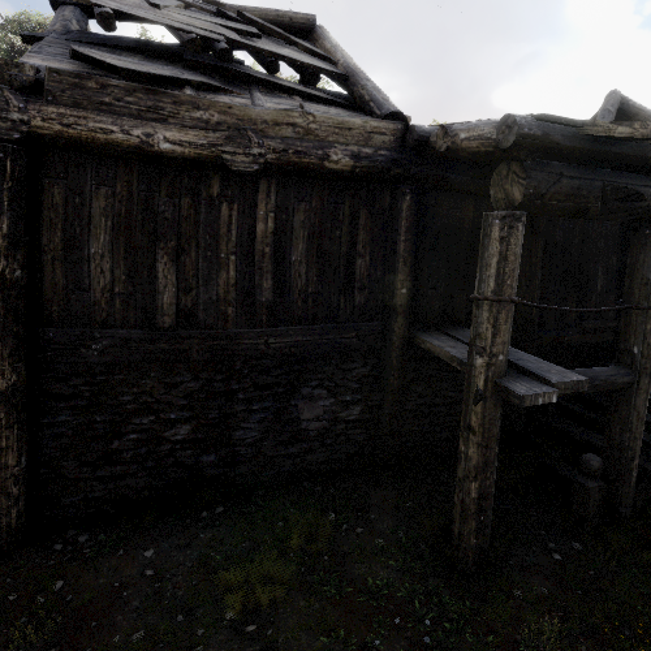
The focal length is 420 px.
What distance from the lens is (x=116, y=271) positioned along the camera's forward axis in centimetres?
533

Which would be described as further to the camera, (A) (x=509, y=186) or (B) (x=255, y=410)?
(B) (x=255, y=410)

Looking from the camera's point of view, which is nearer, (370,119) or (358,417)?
(370,119)

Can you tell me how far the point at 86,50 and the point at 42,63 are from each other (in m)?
0.59

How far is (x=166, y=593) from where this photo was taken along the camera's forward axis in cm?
455

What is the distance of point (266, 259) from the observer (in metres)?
5.70

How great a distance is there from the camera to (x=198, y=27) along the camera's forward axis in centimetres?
649

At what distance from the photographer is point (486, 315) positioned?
4.32 meters

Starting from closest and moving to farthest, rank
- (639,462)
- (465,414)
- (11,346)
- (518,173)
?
(518,173), (465,414), (11,346), (639,462)

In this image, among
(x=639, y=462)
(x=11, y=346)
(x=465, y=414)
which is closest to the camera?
(x=465, y=414)

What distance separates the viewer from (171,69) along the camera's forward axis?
5.76 m

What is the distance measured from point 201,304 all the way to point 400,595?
4.18 metres

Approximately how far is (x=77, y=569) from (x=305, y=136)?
5923 mm

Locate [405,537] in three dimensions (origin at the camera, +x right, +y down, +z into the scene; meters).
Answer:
(1.03, 2.70, 5.15)

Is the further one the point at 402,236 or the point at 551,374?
the point at 402,236

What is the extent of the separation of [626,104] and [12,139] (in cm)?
1457

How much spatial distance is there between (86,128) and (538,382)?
18.8 feet

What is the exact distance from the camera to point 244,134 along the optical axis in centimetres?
541

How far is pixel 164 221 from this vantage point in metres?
5.35

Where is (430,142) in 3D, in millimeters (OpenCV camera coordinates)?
(1401, -2412, 5504)

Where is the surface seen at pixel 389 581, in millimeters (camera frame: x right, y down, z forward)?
(738, 2905, 4571)

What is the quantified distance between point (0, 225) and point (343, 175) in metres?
3.96

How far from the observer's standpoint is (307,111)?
5697mm
